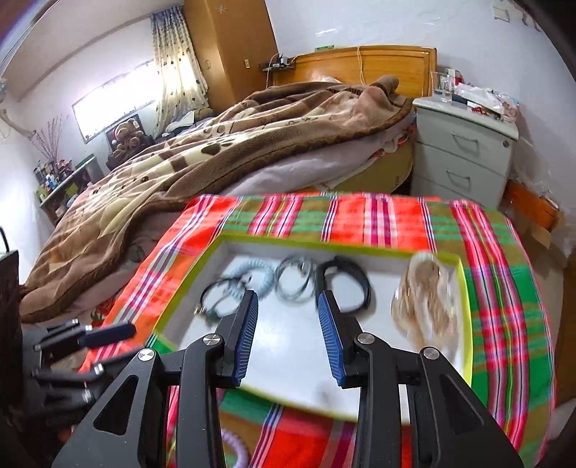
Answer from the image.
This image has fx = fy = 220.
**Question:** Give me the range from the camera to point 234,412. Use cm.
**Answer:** 14.3 centimetres.

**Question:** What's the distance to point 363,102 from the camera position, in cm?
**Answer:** The camera is 65.3 centimetres from point 363,102.

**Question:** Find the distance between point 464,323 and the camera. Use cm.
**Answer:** Maybe 13.3 centimetres.

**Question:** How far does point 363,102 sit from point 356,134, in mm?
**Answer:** Best guess: 255 millimetres.

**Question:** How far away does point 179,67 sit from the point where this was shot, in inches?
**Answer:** The depth is 64.3 inches.

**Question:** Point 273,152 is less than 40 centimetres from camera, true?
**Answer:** No

